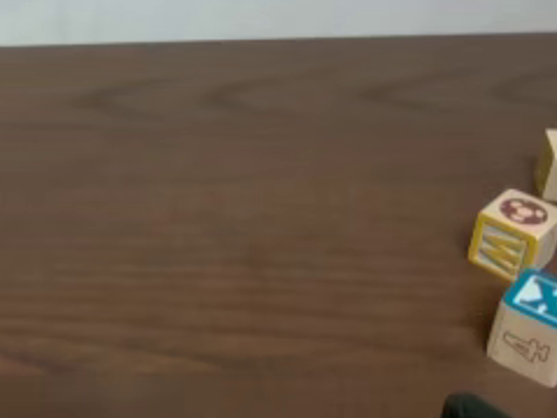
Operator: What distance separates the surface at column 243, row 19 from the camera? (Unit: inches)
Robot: 23.4 inches.
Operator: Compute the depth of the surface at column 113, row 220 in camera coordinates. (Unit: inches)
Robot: 15.8 inches.
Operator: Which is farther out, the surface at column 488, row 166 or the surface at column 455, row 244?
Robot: The surface at column 488, row 166.
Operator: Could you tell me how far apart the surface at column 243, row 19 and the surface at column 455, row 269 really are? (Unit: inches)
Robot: 11.6 inches.
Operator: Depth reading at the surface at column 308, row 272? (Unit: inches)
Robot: 14.9 inches.
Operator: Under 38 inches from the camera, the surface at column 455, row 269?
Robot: Yes.
